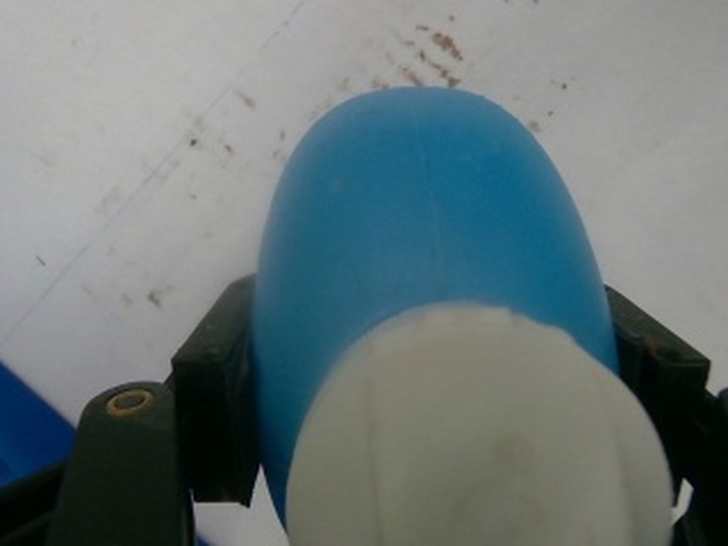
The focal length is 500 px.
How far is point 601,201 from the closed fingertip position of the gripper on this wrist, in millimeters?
157

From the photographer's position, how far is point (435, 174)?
7.9 centimetres

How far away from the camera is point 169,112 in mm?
230

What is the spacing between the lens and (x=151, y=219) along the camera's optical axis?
0.768 ft

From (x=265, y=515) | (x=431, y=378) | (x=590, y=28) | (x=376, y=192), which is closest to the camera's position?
(x=431, y=378)

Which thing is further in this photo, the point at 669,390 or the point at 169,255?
the point at 169,255

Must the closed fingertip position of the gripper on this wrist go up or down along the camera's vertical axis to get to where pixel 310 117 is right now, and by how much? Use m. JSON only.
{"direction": "up", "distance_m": 0.080}

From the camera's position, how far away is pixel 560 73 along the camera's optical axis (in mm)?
224

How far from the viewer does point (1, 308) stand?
9.44 inches

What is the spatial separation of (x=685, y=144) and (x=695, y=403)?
0.639 ft

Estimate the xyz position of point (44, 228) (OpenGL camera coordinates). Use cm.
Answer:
(-15.3, 2.1, -23.6)

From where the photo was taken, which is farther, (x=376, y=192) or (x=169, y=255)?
(x=169, y=255)

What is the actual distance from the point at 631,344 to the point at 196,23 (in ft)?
0.747

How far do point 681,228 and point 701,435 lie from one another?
189 mm

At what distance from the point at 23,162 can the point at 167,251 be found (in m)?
0.080

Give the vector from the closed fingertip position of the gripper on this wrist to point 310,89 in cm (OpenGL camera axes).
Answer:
(-3.5, 9.2, -11.4)

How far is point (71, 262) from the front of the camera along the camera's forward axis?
0.237 m

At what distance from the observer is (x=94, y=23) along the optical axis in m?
0.228

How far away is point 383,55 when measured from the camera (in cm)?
22.6

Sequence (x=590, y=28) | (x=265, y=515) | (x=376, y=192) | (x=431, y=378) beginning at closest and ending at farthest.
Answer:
(x=431, y=378) < (x=376, y=192) < (x=590, y=28) < (x=265, y=515)

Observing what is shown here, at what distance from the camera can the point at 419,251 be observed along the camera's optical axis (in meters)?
0.071

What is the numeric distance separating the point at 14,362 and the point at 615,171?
0.990 ft

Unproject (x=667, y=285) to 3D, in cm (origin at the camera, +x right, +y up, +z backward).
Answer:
(14.2, -0.6, -23.0)

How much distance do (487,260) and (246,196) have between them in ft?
0.589

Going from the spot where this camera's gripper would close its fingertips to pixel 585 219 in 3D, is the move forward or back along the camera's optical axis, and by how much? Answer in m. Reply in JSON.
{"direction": "forward", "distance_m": 0.115}

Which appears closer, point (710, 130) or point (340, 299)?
point (340, 299)

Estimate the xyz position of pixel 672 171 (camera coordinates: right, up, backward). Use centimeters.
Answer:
(14.2, 4.7, -22.5)
